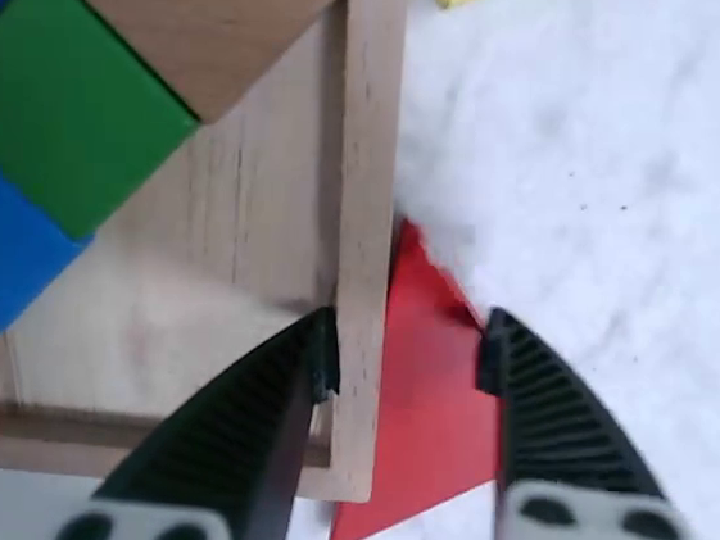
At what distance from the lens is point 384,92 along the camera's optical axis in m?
0.112

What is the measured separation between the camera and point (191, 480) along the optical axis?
3.35 inches

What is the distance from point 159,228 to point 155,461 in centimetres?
6.0

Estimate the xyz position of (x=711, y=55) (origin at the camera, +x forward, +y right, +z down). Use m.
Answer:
(0.113, 0.071, -0.043)

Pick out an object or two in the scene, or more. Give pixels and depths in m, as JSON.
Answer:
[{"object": "wood-coloured triangle", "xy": [212, 22], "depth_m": 0.110}, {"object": "green square", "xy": [57, 105], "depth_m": 0.114}, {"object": "red triangle", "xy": [429, 394], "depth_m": 0.142}]

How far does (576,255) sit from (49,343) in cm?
12.7

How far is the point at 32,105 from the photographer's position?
0.115 metres

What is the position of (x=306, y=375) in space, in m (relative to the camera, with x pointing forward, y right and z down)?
(0.112, -0.010, 0.020)

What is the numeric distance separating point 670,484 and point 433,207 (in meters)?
0.097

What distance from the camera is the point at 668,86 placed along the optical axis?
11.6 cm

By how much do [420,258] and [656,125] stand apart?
57 millimetres

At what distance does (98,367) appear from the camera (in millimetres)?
146

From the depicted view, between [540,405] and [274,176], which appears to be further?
[274,176]

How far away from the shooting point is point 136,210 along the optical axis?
13.1 cm

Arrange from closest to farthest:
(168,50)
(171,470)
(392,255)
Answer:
(171,470) → (168,50) → (392,255)

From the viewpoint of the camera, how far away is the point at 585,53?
0.115 m

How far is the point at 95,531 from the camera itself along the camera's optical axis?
74 mm

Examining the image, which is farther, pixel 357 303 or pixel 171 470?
pixel 357 303
